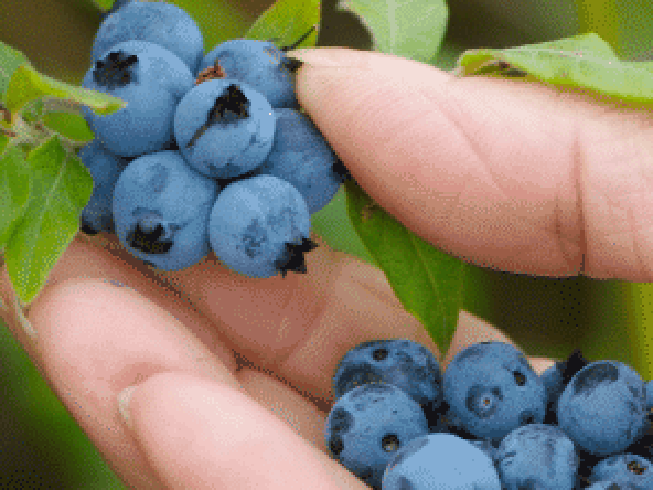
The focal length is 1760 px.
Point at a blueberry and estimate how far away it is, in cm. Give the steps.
Position in the image: (164, 210)
Edges: (148, 155), (177, 270)
Span in the image = sqrt((177 - 148)^2 + (270 - 155)^2) = 119 px
Physical span ≈ 1.2 cm
Distance = focal length * physical span / span in the image = 1760 * 1.2 / 119 = 17.7 cm
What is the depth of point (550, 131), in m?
0.19
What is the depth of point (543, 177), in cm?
19.1
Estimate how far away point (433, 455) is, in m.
0.18
